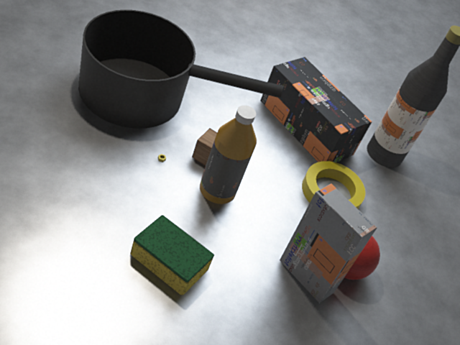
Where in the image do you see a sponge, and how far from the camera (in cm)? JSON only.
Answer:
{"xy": [172, 254], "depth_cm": 99.9}

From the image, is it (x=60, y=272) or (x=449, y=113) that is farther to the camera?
(x=449, y=113)

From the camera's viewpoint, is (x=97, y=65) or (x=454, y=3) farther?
(x=454, y=3)

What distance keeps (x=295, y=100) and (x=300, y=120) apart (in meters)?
0.040

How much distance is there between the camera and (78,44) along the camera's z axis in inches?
52.56

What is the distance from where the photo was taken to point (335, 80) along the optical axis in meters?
1.477

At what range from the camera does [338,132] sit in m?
1.214

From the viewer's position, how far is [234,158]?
1067 mm

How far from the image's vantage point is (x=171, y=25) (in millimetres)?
1267

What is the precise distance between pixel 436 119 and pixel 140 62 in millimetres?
649

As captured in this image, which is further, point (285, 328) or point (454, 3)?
point (454, 3)

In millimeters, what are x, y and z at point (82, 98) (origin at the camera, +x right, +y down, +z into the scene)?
(-268, -134, 1228)

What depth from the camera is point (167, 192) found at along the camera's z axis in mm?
1134

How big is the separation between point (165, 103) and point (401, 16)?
82.7 centimetres

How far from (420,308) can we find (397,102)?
0.376 metres

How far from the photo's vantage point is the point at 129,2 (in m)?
1.475

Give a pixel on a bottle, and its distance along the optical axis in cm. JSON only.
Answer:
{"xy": [413, 105], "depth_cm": 121.5}

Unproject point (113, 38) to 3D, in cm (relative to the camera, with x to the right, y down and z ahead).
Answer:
(-22.2, -25.5, 128.8)

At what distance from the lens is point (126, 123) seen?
47.45 inches
